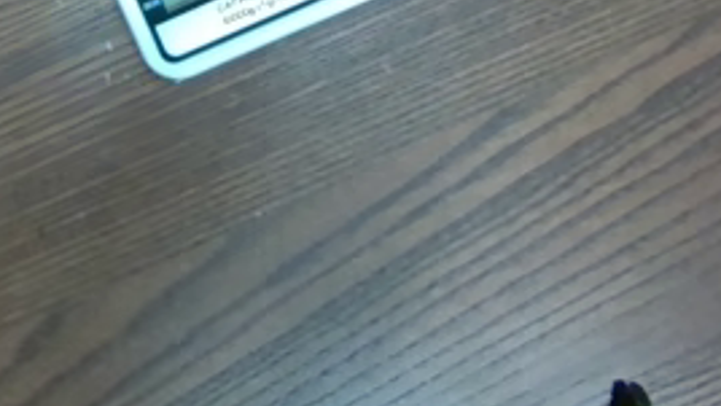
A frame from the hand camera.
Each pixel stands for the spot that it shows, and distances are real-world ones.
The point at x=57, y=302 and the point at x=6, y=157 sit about fifty-seven millimetres from each other.
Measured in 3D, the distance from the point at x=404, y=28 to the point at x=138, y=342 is one hundred forty-nine millimetres.
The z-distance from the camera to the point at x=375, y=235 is three hundred twenty-five millimetres.
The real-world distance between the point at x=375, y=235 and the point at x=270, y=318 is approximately forty-nine millimetres.
